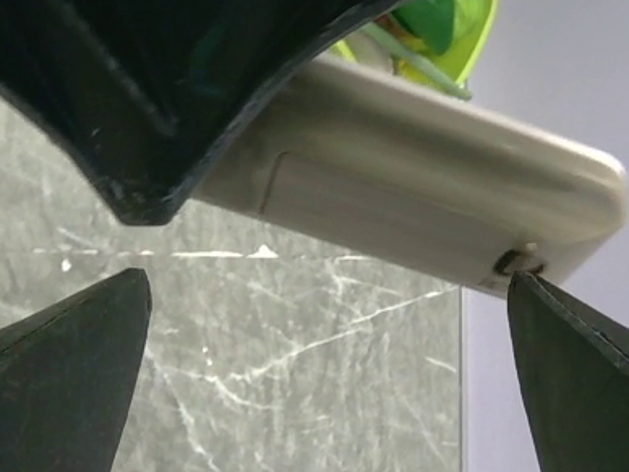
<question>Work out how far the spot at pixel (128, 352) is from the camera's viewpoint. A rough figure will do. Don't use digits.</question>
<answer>Fourteen centimetres</answer>
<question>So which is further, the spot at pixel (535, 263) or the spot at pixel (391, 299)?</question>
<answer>The spot at pixel (391, 299)</answer>
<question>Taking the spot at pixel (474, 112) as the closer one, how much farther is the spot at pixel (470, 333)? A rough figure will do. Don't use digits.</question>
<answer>Sixty-one centimetres</answer>
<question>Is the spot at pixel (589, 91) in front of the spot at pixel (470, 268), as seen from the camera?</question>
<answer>No</answer>
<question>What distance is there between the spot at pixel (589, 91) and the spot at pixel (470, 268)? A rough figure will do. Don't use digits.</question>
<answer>Fifty-eight centimetres</answer>
